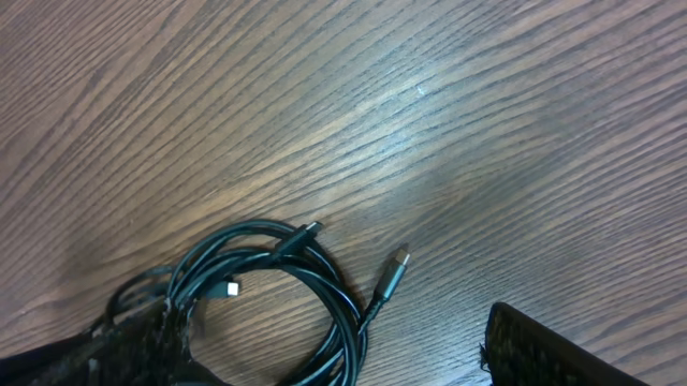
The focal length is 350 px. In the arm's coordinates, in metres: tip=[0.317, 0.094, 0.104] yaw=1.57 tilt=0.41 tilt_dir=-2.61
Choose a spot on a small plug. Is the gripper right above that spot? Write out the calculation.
Small plug: at (394, 271)
Where the gripper would land: (382, 235)
Offset right in the picture ≈ 0.007 m
Offset up in the picture ≈ -0.021 m
Picture right, in the arm's axes = (cos(yaw), sin(yaw)) = (cos(1.57), sin(1.57)) = (0.001, 1.000)
Picture up, in the arm's axes = (-sin(yaw), cos(yaw)) = (-1.000, 0.001)
Move = offset right · picture right + offset up · picture up = 0.007 · (0.001, 1.000) + (-0.021) · (-1.000, 0.001) = (0.021, 0.007) m
Target = tip + move = (0.317, 0.094) + (0.021, 0.007) = (0.338, 0.101) m
Length of the move = √(0.021² + 0.007²) = 0.022 m
Lined up (within 0.02 m)? 0.022 ≥ 0.02, so no
